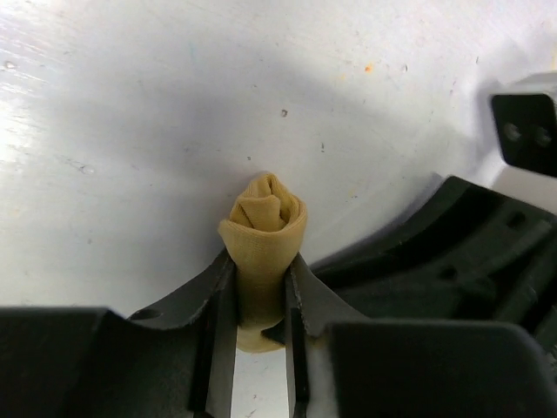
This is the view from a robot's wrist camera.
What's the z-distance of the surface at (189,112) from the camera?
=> 4.7 inches
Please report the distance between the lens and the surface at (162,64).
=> 4.4 inches
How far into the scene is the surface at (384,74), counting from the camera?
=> 5.9 inches
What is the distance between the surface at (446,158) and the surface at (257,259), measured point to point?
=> 5.4 inches
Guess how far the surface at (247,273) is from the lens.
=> 4.2 inches
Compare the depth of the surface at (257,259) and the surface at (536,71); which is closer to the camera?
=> the surface at (257,259)
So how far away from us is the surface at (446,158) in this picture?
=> 7.7 inches
